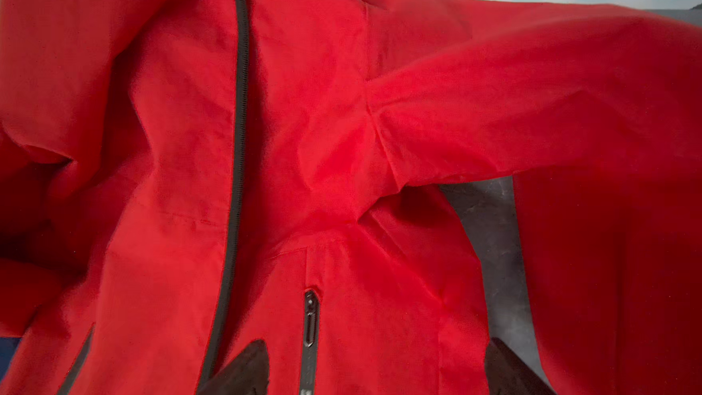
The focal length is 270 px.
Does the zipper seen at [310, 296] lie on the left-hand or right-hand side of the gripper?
It's left for the zipper seen at [310, 296].
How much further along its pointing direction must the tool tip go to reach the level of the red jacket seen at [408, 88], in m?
That'd be 0.093 m.
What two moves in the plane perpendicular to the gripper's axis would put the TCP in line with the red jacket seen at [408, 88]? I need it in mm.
Move the gripper 16 mm to the right and 77 mm up.
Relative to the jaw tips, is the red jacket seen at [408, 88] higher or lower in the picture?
In the picture, the red jacket seen at [408, 88] appears higher than the jaw tips.
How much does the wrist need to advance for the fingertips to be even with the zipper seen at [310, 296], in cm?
Approx. 9.7 cm.
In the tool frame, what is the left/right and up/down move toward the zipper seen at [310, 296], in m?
To line the gripper up with the zipper seen at [310, 296] in its own frame, it should move 0.054 m to the left and 0.064 m down.
